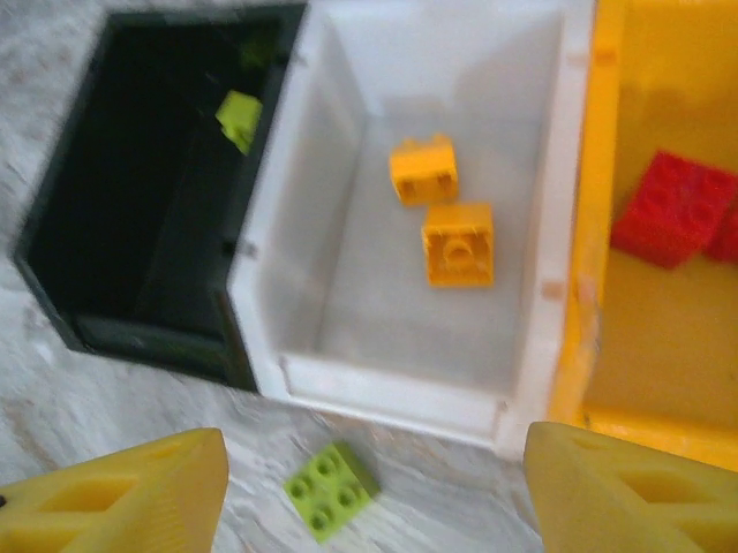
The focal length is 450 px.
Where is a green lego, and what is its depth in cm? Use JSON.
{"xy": [334, 486], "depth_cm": 20.2}
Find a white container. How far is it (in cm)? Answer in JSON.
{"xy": [347, 331], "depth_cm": 23.9}
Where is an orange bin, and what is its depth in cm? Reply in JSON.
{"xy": [647, 377], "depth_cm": 19.8}
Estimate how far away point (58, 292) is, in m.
0.225
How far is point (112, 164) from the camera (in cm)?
24.6
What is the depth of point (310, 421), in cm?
23.3
